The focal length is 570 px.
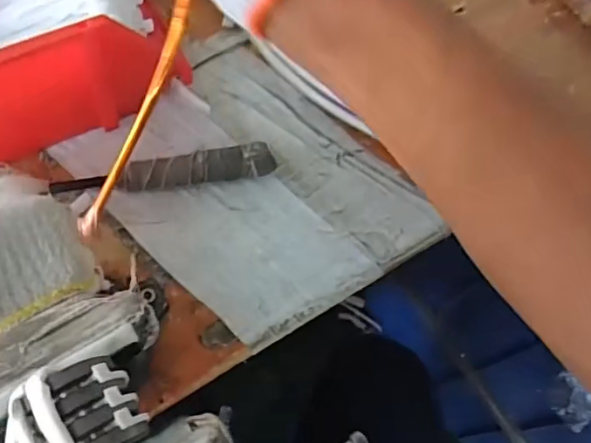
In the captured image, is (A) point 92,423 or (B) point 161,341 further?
(B) point 161,341

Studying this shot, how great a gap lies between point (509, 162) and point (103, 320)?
8.09 inches

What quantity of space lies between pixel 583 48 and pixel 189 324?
484 millimetres

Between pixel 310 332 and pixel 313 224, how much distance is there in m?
0.85

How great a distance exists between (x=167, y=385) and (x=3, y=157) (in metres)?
0.23

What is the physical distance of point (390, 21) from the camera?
0.640 feet

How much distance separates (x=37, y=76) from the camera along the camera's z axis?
15.84 inches

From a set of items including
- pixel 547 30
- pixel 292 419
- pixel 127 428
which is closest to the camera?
pixel 127 428

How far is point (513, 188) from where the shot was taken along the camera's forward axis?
20.8cm

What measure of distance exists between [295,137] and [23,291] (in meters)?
0.28

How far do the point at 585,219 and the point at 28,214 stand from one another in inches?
11.02

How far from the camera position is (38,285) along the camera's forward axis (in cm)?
30.3

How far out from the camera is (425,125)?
0.21m

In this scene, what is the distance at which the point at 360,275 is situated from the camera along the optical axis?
459 mm

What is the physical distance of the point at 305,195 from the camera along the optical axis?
487 mm

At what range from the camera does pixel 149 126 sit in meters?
0.49

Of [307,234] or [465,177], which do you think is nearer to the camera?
[465,177]

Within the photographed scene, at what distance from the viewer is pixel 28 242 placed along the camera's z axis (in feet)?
1.03

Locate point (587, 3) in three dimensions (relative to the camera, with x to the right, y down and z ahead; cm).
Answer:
(28.5, -21.2, 61.7)

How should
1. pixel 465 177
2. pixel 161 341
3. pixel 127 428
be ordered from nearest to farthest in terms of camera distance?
1. pixel 465 177
2. pixel 127 428
3. pixel 161 341

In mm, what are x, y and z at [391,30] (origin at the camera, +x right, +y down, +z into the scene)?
(30, -62, 197)

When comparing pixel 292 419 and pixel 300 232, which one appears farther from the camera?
pixel 292 419

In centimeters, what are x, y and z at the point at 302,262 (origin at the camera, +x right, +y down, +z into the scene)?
(0.4, 3.4, 45.5)
